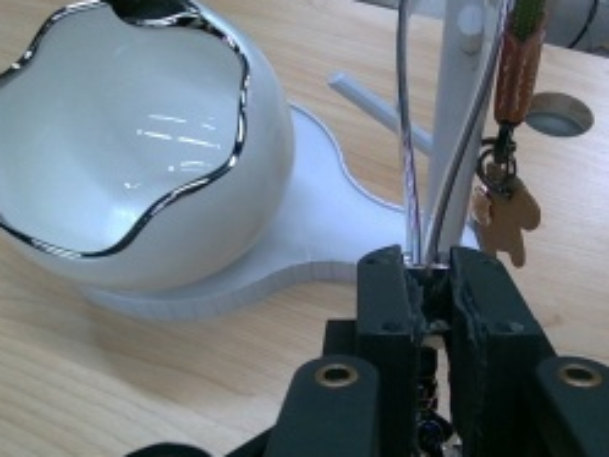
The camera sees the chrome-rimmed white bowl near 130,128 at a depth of 27.1 cm.
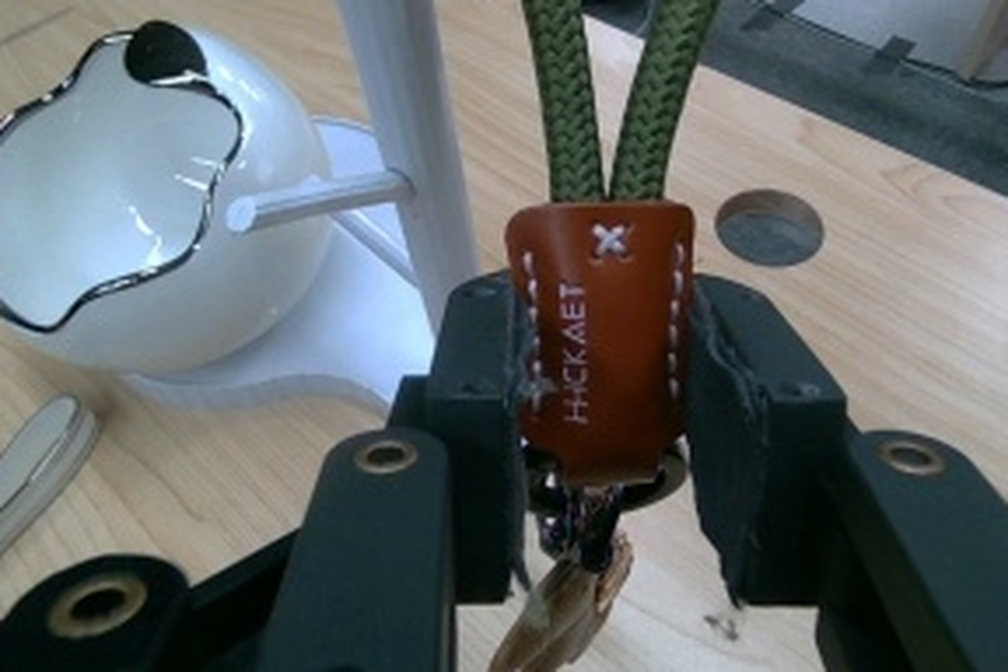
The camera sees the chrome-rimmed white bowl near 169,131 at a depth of 32.2 cm.
